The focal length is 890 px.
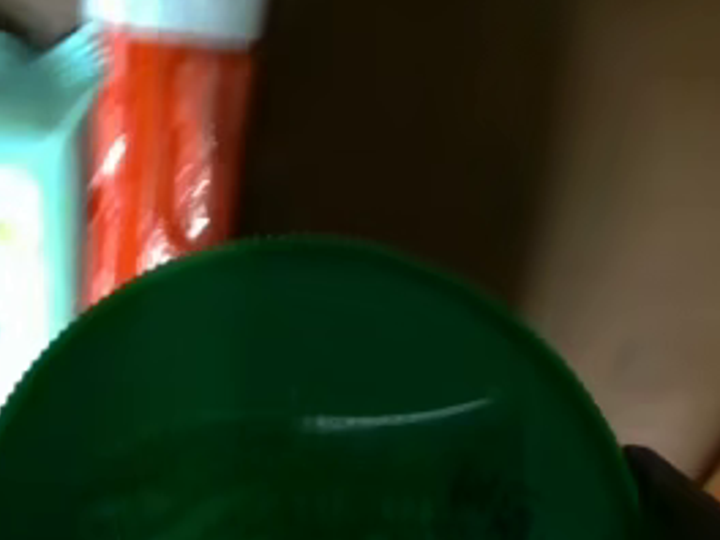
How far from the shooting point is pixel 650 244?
0.167 metres

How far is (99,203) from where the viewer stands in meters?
0.149

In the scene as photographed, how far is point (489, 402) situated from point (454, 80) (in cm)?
8.4

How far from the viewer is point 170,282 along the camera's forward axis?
8.2 centimetres

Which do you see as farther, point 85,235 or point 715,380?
point 715,380

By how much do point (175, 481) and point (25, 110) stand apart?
0.278 ft

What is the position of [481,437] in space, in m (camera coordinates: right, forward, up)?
(0.011, 0.081, -0.015)

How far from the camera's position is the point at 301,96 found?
0.153 meters

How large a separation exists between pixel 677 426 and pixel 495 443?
113mm

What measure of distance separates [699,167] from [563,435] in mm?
95

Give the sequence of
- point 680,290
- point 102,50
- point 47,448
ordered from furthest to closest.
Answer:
point 680,290 → point 102,50 → point 47,448

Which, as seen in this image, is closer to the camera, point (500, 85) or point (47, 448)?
point (47, 448)

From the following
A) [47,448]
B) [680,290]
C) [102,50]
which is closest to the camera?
[47,448]

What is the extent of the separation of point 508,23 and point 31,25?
0.082 metres

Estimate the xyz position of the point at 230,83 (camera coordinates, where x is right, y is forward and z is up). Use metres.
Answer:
(-0.022, 0.143, 0.031)

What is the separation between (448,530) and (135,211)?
0.297 ft

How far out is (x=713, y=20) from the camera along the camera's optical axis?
151 mm

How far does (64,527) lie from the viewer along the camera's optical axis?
76mm

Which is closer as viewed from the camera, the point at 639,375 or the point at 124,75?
the point at 124,75

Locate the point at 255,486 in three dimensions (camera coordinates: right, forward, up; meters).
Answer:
(-0.009, 0.077, -0.019)

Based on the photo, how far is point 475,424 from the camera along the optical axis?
0.266ft

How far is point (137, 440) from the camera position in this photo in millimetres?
78

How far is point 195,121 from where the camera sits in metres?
0.144
